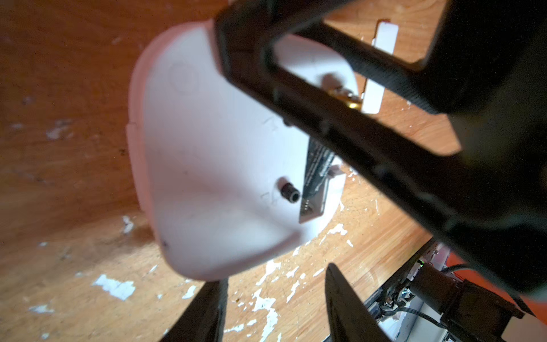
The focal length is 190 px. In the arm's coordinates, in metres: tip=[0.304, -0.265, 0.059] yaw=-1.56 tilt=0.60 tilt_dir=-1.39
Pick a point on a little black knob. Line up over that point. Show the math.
Little black knob: pixel (289, 194)
Going straight down, the gripper lands at: (243, 229)
Error right in the image: about 0.002 m
Error up in the image: about 0.044 m
Image right, in the arm's axes = (cos(yaw), sin(yaw)) = (cos(-1.56), sin(-1.56)) = (0.011, -1.000)
Image up, in the arm's axes = (-sin(yaw), cos(yaw)) = (1.000, 0.011)
Move = error right * image right + error up * image up = 0.002 * (0.011, -1.000) + 0.044 * (1.000, 0.011) = (0.044, -0.002) m
New position = tip + move = (0.304, -0.265) + (0.044, -0.002) = (0.348, -0.267) m
Distance to move = sqrt(0.044^2 + (-0.002)^2) = 0.044 m
Lined up already (within 0.02 m)? 0.044 >= 0.02, so no
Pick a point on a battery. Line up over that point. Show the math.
Battery: pixel (318, 167)
Going straight down, the gripper lands at: (243, 229)
Error right in the image: about 0.017 m
Error up in the image: about 0.052 m
Image right, in the arm's axes = (cos(yaw), sin(yaw)) = (cos(-1.56), sin(-1.56)) = (0.011, -1.000)
Image up, in the arm's axes = (-sin(yaw), cos(yaw)) = (1.000, 0.011)
Move = error right * image right + error up * image up = 0.017 * (0.011, -1.000) + 0.052 * (1.000, 0.011) = (0.052, -0.016) m
New position = tip + move = (0.304, -0.265) + (0.052, -0.016) = (0.356, -0.281) m
Distance to move = sqrt(0.052^2 + (-0.016)^2) = 0.054 m
Lined up already (within 0.02 m)? 0.054 >= 0.02, so no
